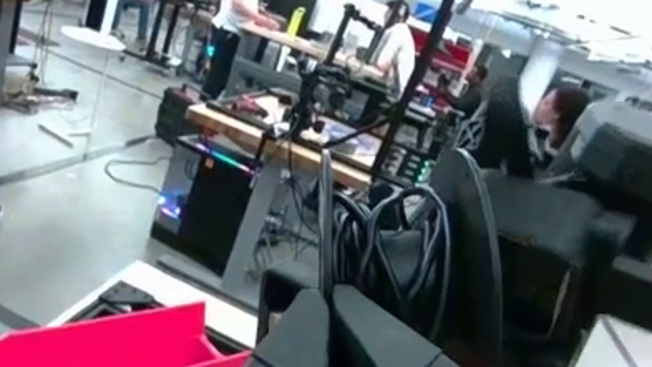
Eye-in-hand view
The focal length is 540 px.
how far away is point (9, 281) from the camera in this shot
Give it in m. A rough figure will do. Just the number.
1.88
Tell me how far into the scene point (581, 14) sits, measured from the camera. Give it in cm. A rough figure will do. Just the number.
523
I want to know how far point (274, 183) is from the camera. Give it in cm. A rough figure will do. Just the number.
227
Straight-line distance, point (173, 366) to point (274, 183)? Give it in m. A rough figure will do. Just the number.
1.64
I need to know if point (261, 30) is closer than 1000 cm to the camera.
Yep.
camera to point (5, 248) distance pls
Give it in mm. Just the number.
2060
